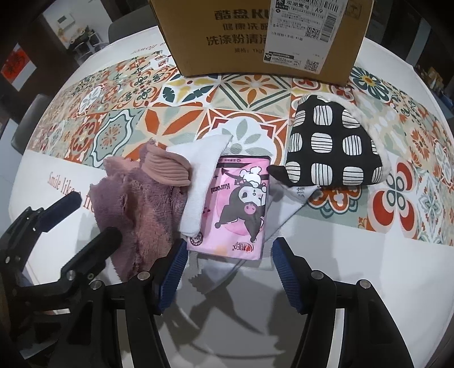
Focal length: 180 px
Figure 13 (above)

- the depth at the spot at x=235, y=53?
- 15.5 cm.
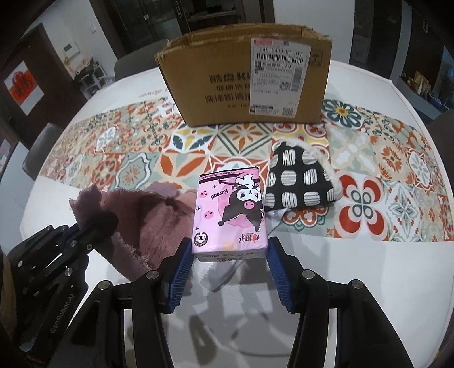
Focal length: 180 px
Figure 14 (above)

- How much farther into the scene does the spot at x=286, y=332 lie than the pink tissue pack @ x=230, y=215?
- 2.4 cm.
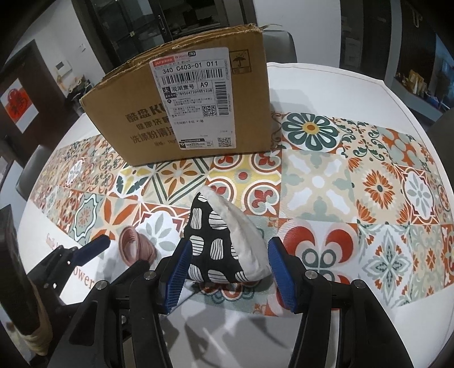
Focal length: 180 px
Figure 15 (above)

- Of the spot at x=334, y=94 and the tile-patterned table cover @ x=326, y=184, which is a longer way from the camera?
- The spot at x=334, y=94.
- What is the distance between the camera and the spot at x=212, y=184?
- 20.8 cm.
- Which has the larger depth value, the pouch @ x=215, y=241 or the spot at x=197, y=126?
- The spot at x=197, y=126.
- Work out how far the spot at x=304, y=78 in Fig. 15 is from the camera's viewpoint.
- 31.8 cm.
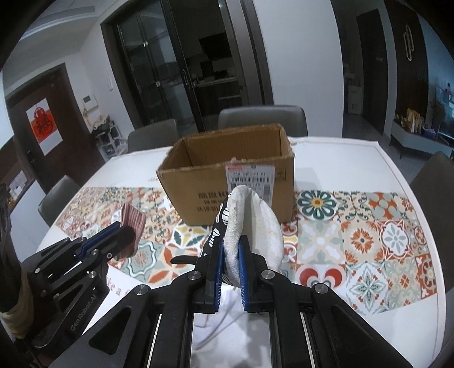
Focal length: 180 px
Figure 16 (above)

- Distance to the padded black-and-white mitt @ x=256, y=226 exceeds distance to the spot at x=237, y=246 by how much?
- 2.1 cm.
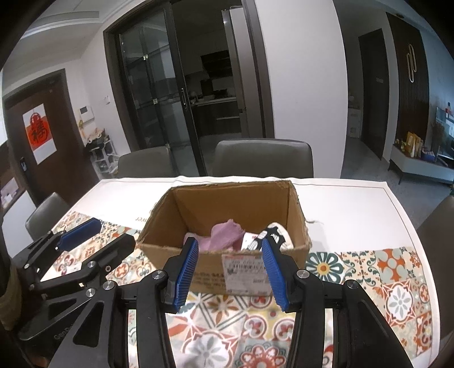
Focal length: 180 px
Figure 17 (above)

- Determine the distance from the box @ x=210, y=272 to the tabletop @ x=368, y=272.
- 31.3 cm.
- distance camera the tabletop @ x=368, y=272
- 24.3 cm.
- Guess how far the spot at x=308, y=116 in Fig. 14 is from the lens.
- 23.6 cm.
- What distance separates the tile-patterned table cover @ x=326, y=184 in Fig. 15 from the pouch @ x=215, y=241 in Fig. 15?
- 14.0 cm.
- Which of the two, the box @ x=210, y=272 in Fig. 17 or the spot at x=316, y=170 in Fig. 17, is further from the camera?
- The spot at x=316, y=170 in Fig. 17.
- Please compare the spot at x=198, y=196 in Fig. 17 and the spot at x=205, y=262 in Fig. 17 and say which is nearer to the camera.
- The spot at x=205, y=262 in Fig. 17.
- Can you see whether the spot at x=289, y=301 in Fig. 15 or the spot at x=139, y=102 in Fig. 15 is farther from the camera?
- The spot at x=139, y=102 in Fig. 15.
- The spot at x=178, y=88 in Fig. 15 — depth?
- 14.1 cm.
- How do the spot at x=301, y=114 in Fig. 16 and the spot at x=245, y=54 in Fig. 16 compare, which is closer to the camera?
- The spot at x=301, y=114 in Fig. 16.
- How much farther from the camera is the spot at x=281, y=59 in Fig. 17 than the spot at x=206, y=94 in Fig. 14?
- 66.6 cm.
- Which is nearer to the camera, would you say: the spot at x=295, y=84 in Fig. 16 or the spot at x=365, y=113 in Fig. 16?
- The spot at x=295, y=84 in Fig. 16.
